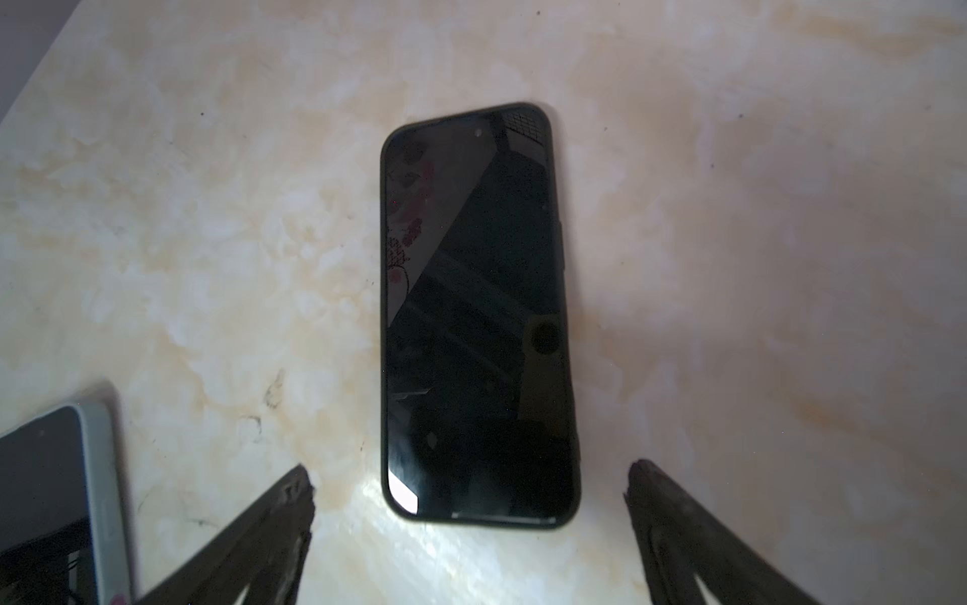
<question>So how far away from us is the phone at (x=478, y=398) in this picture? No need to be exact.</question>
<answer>That's 0.13m.</answer>
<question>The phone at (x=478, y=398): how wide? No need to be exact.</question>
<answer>0.07m</answer>
